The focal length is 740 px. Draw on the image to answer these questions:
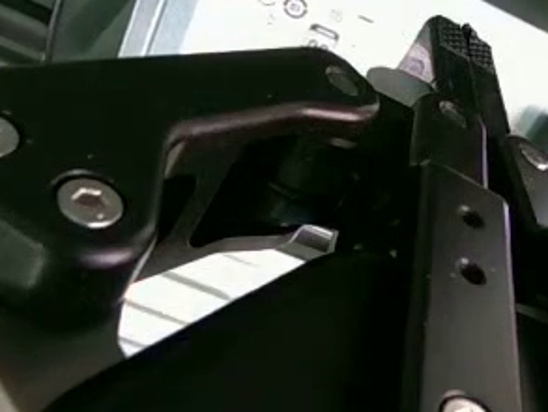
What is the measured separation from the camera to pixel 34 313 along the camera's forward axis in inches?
2.98

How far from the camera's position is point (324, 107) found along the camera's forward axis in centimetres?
10.8

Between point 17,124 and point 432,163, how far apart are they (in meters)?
0.05

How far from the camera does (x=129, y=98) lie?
9.2cm

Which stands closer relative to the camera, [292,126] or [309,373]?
[309,373]

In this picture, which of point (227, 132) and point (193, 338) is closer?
point (193, 338)

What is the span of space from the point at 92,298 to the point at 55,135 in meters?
0.02

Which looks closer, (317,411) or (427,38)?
(317,411)

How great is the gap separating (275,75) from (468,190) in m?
0.03

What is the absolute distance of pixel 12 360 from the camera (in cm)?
7.3

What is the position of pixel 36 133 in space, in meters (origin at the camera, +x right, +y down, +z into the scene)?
(-0.024, -0.008, 0.082)

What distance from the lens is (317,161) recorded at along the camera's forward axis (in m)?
0.11

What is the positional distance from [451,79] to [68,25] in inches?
7.26

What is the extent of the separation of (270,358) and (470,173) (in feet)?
0.16

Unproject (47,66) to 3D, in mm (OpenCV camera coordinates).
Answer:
(-26, -17, 92)

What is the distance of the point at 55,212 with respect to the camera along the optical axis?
0.07 meters

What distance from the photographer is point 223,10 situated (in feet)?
0.68

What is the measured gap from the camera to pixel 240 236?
106mm

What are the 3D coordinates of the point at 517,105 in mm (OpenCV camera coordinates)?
(72, -29, 210)

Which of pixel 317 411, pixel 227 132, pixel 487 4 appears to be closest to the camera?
pixel 317 411

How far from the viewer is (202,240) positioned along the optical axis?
0.10 meters

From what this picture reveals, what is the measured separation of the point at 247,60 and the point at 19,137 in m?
0.04

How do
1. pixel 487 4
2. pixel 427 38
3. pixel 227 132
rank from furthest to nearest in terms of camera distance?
pixel 487 4 > pixel 427 38 > pixel 227 132
